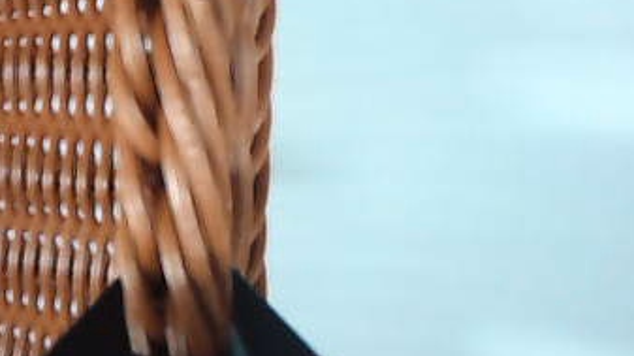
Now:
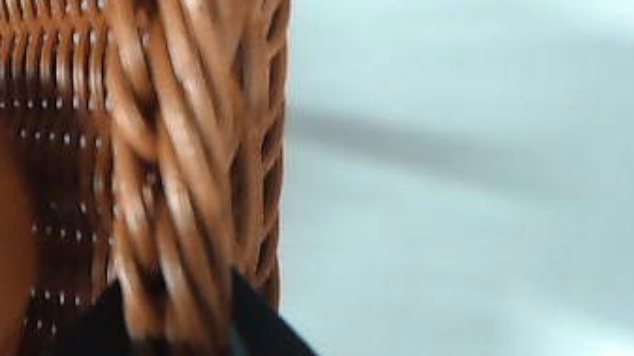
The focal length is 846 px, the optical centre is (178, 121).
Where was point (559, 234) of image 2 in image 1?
[277, 168]
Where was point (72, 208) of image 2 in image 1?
moved
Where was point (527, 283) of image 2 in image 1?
hidden
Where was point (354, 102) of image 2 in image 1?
hidden
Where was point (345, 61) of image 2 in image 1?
hidden
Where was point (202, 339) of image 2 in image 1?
on the gripper
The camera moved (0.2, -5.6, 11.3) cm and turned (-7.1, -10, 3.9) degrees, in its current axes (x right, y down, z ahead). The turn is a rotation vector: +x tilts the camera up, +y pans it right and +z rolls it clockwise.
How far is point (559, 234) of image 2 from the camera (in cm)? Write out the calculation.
Same point in image 1: (277, 168)
Lens distortion: small
Corrected for the turn = (277, 168) rotated by (7.1, 10, -3.9) degrees = (431, 50)
Disparity in y = 50 − 234 = -184 px
Pixels from centre = 50 − 121 = -71 px
Depth = (focal length × move down − pixels from centre × move ahead) / disparity = (846 × (-5.6) − (-71) × 11.3) / (-184) = (-4737.6 − (-802.3)) / (-184) = -3935.3 / (-184) = 21.4 cm
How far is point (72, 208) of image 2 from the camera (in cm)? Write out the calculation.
Same point in image 1: it moved, so can't triangulate
Estimated depth ≈ 19.3 cm
